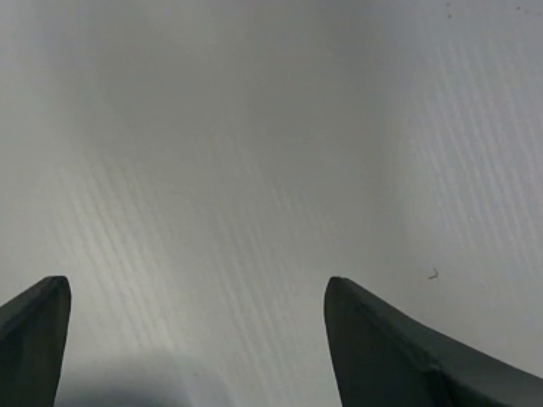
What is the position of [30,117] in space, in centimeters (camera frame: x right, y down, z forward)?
(-10.4, -3.7, 24.0)

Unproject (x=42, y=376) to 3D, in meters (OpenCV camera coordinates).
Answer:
(-0.049, 0.037, 0.118)

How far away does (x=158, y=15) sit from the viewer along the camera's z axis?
0.750ft

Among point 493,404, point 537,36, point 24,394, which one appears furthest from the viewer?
point 537,36

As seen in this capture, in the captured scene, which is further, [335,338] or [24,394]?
[335,338]

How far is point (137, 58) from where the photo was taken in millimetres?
233

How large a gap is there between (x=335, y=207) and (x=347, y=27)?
0.235 feet

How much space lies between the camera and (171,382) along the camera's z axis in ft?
0.884

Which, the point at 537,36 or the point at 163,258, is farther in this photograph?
the point at 163,258

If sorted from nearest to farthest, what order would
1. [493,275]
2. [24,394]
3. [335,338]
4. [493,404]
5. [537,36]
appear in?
[493,404] < [24,394] < [335,338] < [537,36] < [493,275]

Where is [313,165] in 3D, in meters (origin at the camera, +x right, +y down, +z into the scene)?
(0.017, -0.015, 0.242)

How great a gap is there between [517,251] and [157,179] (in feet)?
0.499

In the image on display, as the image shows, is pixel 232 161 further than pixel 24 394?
Yes

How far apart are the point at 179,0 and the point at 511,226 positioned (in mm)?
161

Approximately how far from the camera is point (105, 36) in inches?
9.10

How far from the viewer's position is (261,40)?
23.0 centimetres

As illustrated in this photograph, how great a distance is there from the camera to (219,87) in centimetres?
23.5

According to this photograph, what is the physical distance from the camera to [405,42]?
0.229 m

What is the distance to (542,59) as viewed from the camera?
0.230m

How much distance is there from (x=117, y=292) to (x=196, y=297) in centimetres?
3.7

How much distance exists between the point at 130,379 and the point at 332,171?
0.137 m

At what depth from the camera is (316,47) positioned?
23.1 centimetres

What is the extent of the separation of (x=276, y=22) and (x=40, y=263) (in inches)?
5.86
